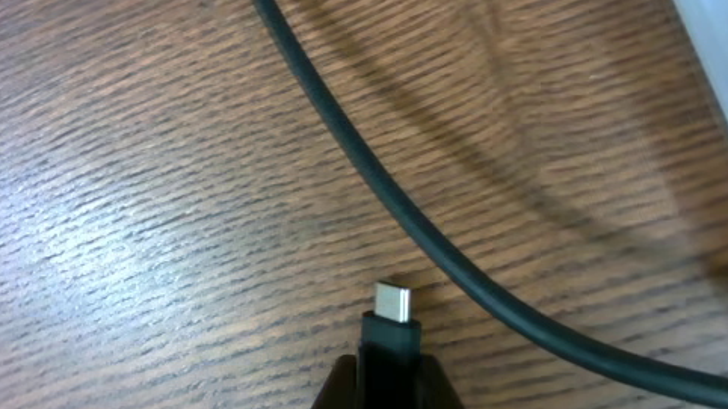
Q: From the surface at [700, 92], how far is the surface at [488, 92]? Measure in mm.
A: 39 millimetres.
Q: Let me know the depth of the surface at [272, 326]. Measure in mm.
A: 104 millimetres.
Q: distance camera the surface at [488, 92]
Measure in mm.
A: 94 millimetres.
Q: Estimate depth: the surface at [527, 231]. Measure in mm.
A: 94 millimetres.
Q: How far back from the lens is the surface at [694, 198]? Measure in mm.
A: 89 millimetres.
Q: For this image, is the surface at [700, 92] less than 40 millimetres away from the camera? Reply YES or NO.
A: NO.
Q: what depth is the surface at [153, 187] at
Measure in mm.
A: 107 millimetres.
